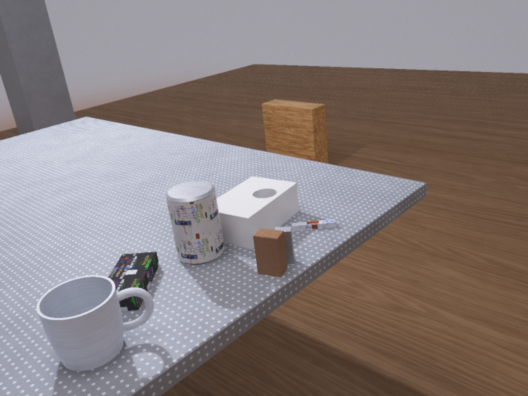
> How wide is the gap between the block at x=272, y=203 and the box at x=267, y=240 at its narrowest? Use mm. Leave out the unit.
55
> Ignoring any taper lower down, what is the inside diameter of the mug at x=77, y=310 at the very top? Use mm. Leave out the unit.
80
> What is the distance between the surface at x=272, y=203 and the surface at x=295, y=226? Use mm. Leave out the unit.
53
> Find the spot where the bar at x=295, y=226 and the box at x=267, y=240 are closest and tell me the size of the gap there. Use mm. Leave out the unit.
110
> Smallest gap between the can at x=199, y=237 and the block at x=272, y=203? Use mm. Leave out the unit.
6
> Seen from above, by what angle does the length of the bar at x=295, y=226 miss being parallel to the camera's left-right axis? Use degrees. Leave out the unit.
0
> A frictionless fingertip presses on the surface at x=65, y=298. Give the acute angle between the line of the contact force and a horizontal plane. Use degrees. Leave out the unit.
1
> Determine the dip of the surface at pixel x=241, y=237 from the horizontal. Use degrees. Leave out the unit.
90
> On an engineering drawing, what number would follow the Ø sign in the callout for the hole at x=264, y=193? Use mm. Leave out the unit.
42
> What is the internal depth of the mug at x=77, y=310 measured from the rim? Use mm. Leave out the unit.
70
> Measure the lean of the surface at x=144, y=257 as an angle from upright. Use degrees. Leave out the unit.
90
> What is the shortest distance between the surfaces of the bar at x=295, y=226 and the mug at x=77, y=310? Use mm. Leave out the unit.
291
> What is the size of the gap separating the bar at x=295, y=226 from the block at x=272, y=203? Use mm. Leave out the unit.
22
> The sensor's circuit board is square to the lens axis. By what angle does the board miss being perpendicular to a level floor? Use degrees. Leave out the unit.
23
